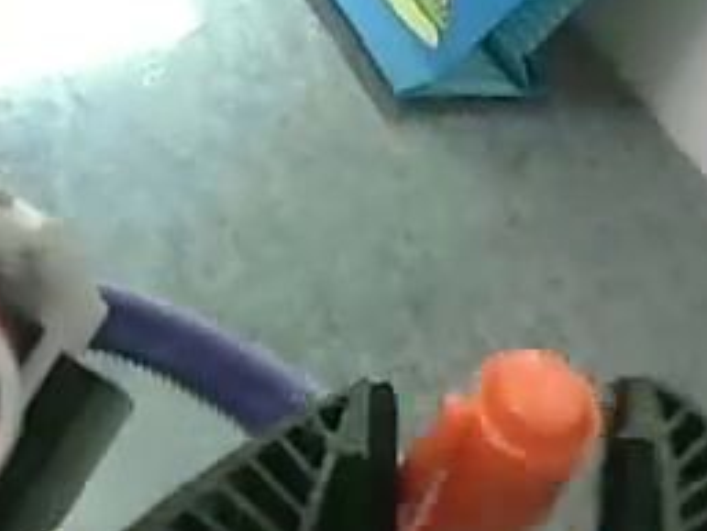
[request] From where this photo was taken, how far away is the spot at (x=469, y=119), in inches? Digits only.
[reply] 21.3
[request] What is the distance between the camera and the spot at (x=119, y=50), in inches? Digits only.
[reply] 20.0
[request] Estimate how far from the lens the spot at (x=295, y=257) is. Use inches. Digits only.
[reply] 17.9
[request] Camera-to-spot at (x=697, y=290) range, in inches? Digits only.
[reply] 19.8
